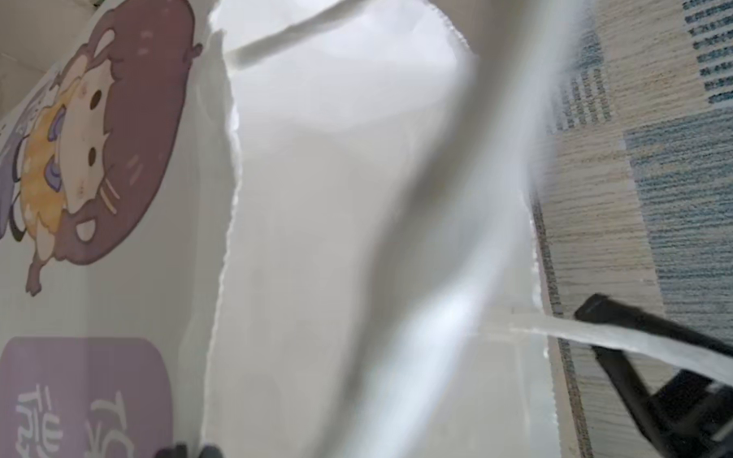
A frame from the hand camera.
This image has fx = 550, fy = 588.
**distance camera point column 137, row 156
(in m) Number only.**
0.115

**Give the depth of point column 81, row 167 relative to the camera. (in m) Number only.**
0.130

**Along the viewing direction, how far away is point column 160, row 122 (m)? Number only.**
0.112

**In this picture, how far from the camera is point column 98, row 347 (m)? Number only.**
0.113

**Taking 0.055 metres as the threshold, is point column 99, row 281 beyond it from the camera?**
Yes.

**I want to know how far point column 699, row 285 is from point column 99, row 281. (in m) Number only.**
0.774

